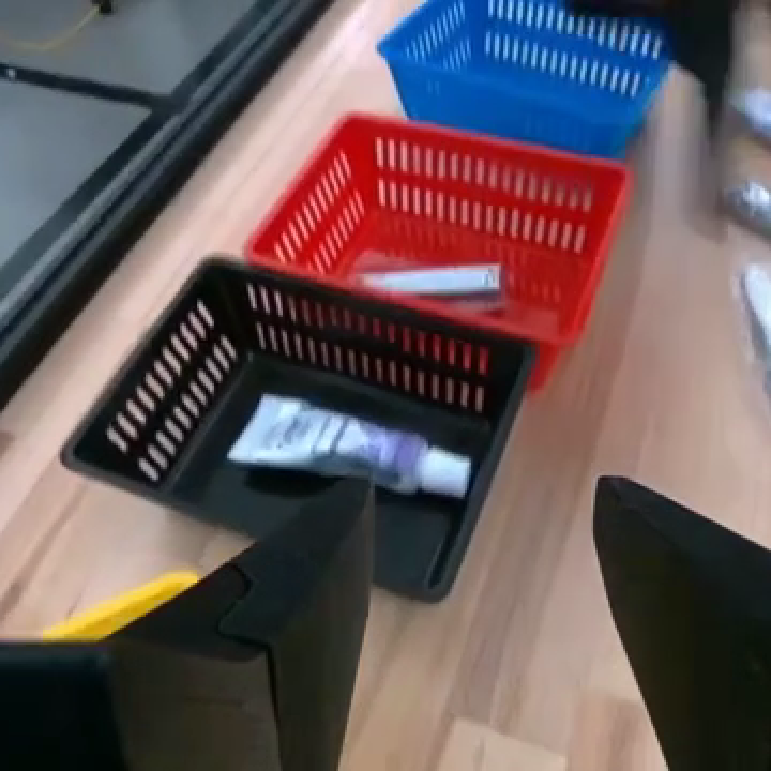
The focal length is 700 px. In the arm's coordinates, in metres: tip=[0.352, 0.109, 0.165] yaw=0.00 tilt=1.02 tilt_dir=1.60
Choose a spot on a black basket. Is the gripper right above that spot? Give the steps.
Black basket: at (309, 412)
Where the gripper would land: (484, 745)
Gap right in the image: about -0.069 m
Gap up in the image: about 0.128 m
Image right, in the arm's axes = (cos(yaw), sin(yaw)) = (cos(0.00), sin(0.00)) = (1.000, 0.000)
Image up, in the arm's axes = (-sin(yaw), cos(yaw)) = (0.000, 1.000)
Move = gap right * image right + gap up * image up = -0.069 * (1.000, 0.000) + 0.128 * (0.000, 1.000) = (-0.069, 0.128) m
Target = tip + move = (0.352, 0.109) + (-0.069, 0.128) = (0.283, 0.237) m
Length of the move = sqrt((-0.069)^2 + 0.128^2) = 0.145 m
Lined up (within 0.02 m)? 0.145 >= 0.02, so no
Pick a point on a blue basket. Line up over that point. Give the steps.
Blue basket: at (530, 67)
Where the gripper would land: (484, 745)
Gap right in the image: about 0.052 m
Gap up in the image: about 0.395 m
Image right, in the arm's axes = (cos(yaw), sin(yaw)) = (cos(0.00), sin(0.00)) = (1.000, 0.000)
Image up, in the arm's axes = (-sin(yaw), cos(yaw)) = (0.000, 1.000)
Move = gap right * image right + gap up * image up = 0.052 * (1.000, 0.000) + 0.395 * (0.000, 1.000) = (0.052, 0.395) m
Target = tip + move = (0.352, 0.109) + (0.052, 0.395) = (0.404, 0.504) m
Length of the move = sqrt(0.052^2 + 0.395^2) = 0.398 m
Lined up before moving (within 0.02 m)? 0.398 >= 0.02, so no
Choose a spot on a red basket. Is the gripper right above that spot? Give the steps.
Red basket: at (457, 217)
Where the gripper would land: (484, 745)
Gap right in the image: about -0.001 m
Gap up in the image: about 0.250 m
Image right, in the arm's axes = (cos(yaw), sin(yaw)) = (cos(0.00), sin(0.00)) = (1.000, 0.000)
Image up, in the arm's axes = (-sin(yaw), cos(yaw)) = (0.000, 1.000)
Move = gap right * image right + gap up * image up = -0.001 * (1.000, 0.000) + 0.250 * (0.000, 1.000) = (-0.001, 0.250) m
Target = tip + move = (0.352, 0.109) + (-0.001, 0.250) = (0.351, 0.359) m
Length of the move = sqrt((-0.001)^2 + 0.250^2) = 0.250 m
Lined up (within 0.02 m)? 0.250 >= 0.02, so no
